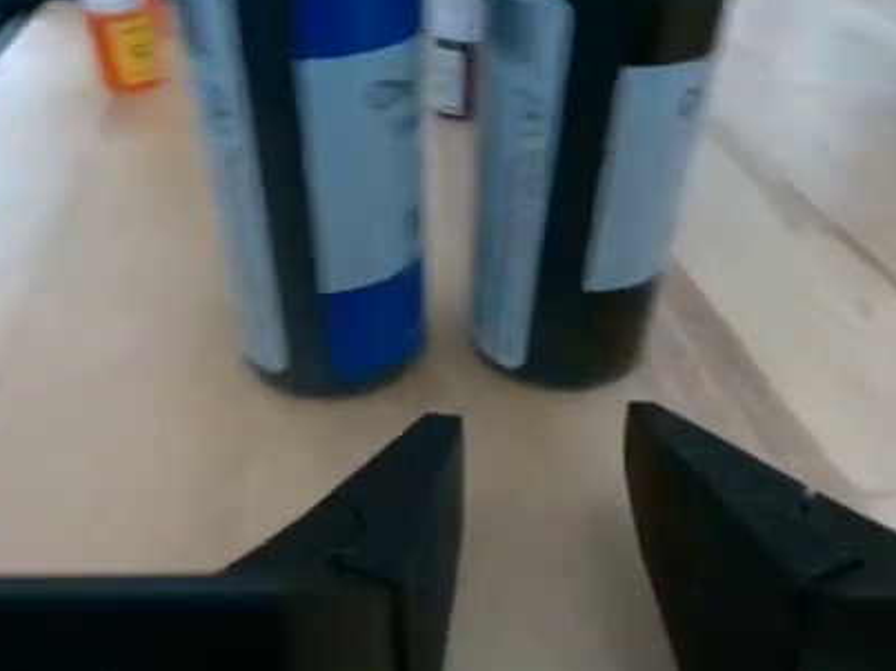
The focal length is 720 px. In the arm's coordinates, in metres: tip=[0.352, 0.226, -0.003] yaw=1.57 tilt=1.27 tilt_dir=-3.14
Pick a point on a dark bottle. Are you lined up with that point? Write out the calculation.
Dark bottle: at (596, 147)
Going straight down, the gripper lands at: (544, 471)
Error right in the image ≈ 0.006 m
Error up in the image ≈ 0.015 m
Image right, in the arm's axes = (cos(yaw), sin(yaw)) = (cos(1.57), sin(1.57)) = (0.001, 1.000)
Image up, in the arm's axes = (-sin(yaw), cos(yaw)) = (-1.000, 0.001)
Move = error right * image right + error up * image up = 0.006 * (0.001, 1.000) + 0.015 * (-1.000, 0.001) = (-0.015, 0.006) m
Target = tip + move = (0.352, 0.226) + (-0.015, 0.006) = (0.337, 0.232) m
Length of the move = sqrt((-0.015)^2 + 0.006^2) = 0.016 m
Lined up (within 0.02 m)? 0.016 < 0.02, so yes
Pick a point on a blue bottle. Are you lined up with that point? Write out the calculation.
Blue bottle: at (316, 147)
Going straight down, the gripper lands at: (544, 471)
Error right in the image ≈ -0.032 m
Error up in the image ≈ 0.016 m
Image right, in the arm's axes = (cos(yaw), sin(yaw)) = (cos(1.57), sin(1.57)) = (0.001, 1.000)
Image up, in the arm's axes = (-sin(yaw), cos(yaw)) = (-1.000, 0.001)
Move = error right * image right + error up * image up = -0.032 * (0.001, 1.000) + 0.016 * (-1.000, 0.001) = (-0.016, -0.032) m
Target = tip + move = (0.352, 0.226) + (-0.016, -0.032) = (0.336, 0.194) m
Length of the move = sqrt((-0.016)^2 + (-0.032)^2) = 0.036 m
Lined up (within 0.02 m)? 0.036 >= 0.02, so no
